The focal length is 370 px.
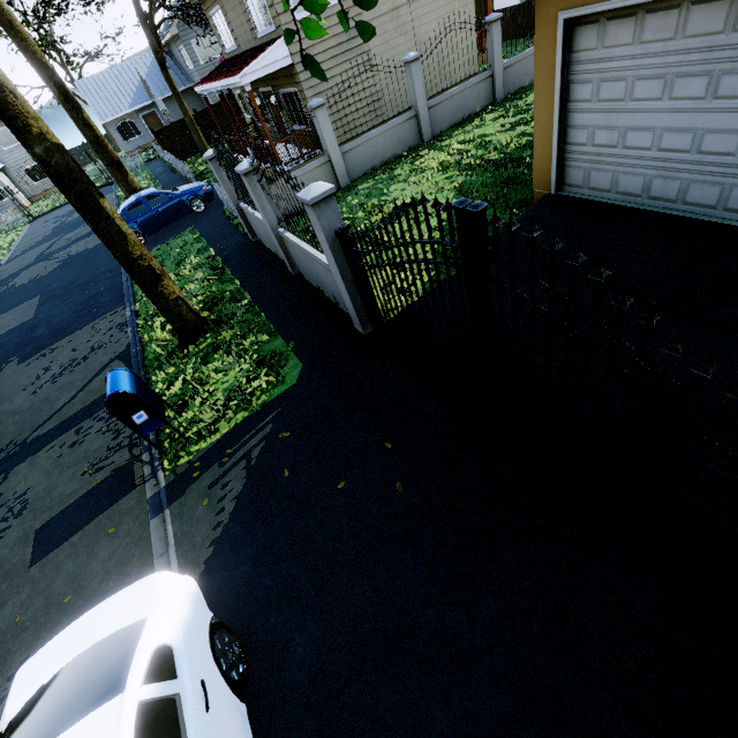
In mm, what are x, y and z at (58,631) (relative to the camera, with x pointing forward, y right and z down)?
(4516, -3803, 3210)

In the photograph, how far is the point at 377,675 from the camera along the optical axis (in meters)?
3.24

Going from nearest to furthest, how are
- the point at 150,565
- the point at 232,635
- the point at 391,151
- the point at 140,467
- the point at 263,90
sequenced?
the point at 232,635, the point at 150,565, the point at 140,467, the point at 391,151, the point at 263,90

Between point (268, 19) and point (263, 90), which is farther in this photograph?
point (263, 90)

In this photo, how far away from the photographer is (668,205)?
554cm

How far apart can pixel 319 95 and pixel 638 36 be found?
37.9 ft

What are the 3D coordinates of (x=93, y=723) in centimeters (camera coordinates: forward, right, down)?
(249, -185, 239)

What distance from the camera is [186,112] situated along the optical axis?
23219 mm

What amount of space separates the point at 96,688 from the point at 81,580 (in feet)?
8.49

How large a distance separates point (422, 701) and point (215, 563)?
2765 mm

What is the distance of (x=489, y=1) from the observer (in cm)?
1680

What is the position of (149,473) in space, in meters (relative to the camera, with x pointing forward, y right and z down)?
(5.96, -3.55, 1.69)

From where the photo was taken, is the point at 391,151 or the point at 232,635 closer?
the point at 232,635

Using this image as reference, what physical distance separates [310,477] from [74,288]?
1428cm

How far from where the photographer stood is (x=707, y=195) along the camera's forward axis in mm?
5074

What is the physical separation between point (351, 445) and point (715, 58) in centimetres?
634

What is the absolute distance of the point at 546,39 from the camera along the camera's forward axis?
555 cm

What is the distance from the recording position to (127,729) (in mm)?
2410

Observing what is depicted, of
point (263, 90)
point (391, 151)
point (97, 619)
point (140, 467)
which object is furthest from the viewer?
point (263, 90)

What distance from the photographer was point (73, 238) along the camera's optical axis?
20016 mm

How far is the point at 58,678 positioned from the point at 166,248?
13.4m

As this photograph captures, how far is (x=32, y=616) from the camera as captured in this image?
4.76m

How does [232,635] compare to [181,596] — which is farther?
[232,635]
